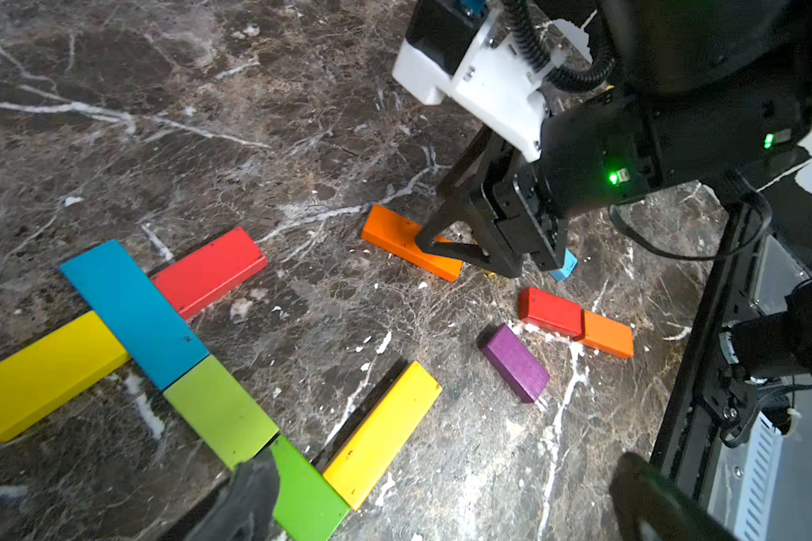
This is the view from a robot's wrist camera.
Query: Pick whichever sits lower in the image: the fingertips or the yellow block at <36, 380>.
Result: The fingertips.
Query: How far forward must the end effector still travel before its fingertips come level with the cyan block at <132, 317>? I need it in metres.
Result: 0.106 m.
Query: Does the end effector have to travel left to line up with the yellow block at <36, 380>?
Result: Yes.
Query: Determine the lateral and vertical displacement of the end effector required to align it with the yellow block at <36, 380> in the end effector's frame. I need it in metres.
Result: Left 0.205 m and down 0.037 m.
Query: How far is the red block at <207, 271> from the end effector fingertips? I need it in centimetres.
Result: 20.4 cm.
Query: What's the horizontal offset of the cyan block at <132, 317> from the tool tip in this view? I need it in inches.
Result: Left 7.0 in.
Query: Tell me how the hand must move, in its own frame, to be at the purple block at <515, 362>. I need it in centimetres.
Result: Right 6.5 cm, down 10.2 cm and forward 16.3 cm.
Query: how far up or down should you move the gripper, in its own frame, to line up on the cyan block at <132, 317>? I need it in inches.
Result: Down 0.9 in.
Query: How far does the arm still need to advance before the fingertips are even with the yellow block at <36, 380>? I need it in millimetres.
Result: 72 mm.
